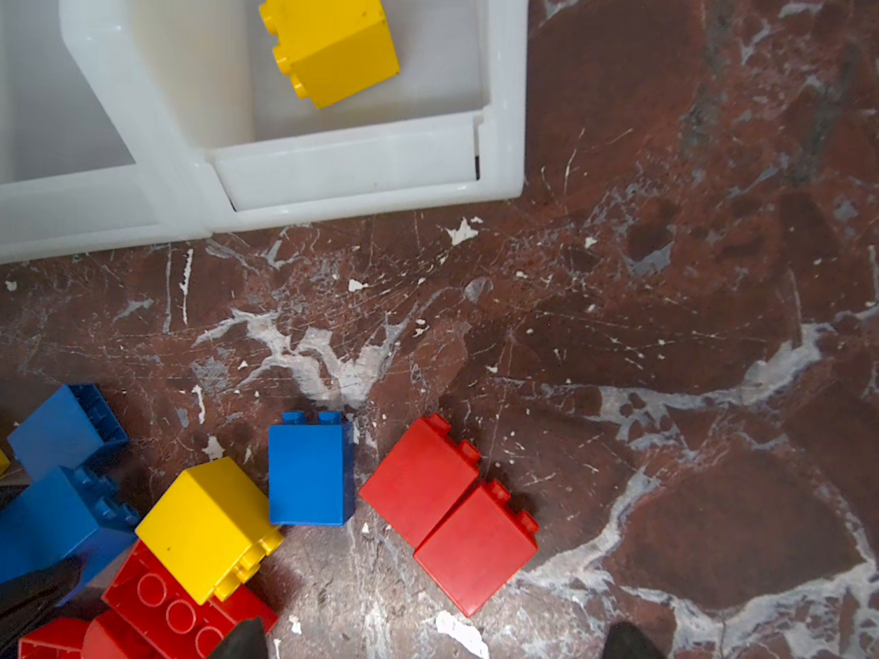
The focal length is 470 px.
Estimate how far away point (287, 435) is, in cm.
19.4
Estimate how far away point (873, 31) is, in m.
0.177
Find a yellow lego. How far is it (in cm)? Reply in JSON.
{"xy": [321, 12], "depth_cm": 16.9}
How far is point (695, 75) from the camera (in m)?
0.186
